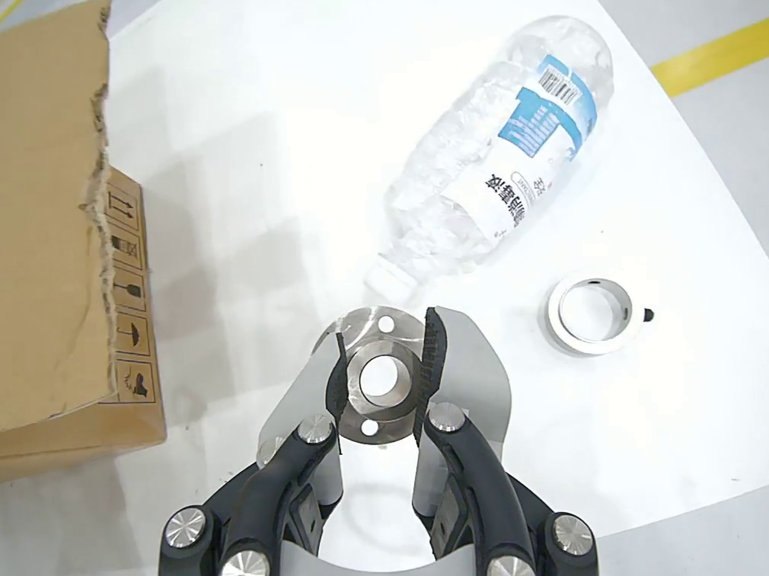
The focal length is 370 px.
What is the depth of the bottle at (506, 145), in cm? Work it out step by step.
Physical size ≈ 18.4 cm
Opposite edges: (377, 291), (602, 38)
Size in pixels = √((602 − 377)² + (291 − 38)²) = 339 px
Distance = focal length × physical size / size in pixels = 370 × 18.4 / 339 = 20.1 cm
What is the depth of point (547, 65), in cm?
17.9
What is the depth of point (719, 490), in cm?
18.1
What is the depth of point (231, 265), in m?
0.286
